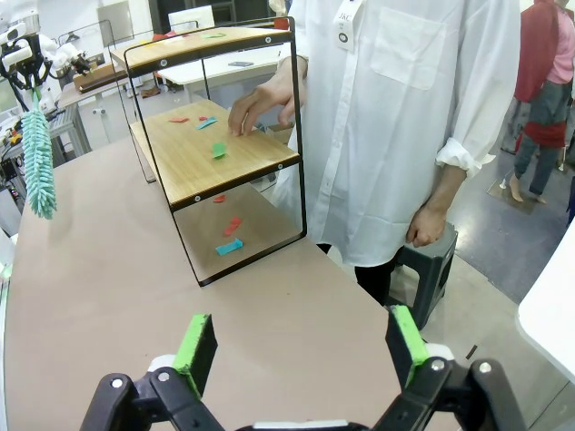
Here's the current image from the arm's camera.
[request] How far away does the spot at pixel (145, 14) sit from the point where this was shot? (in centimetres)
[reply] 481.7 centimetres
[request] Using depth, how far is the spot at pixel (403, 213) from the spot at pixel (237, 402)? (in centimetres)
[reply] 42.6 centimetres
[request] The spot at pixel (250, 394) — depth? (in centimetres)
[reply] 35.6 centimetres
[request] Is the spot at pixel (94, 71) nearer the camera than the spot at pixel (37, 405), or is it the reverse?
[reply] the spot at pixel (37, 405)
[request] In terms of depth, which comes first from the camera: the spot at pixel (403, 213) or the spot at pixel (126, 211)?
[reply] the spot at pixel (403, 213)
[request] Give an estimate of the distance between the spot at pixel (145, 14) and the spot at pixel (126, 211). (in centimetres)
[reply] 596.3 centimetres
[request] Depth estimate for the spot at pixel (237, 402), please. (in centimetres)
[reply] 34.8 centimetres
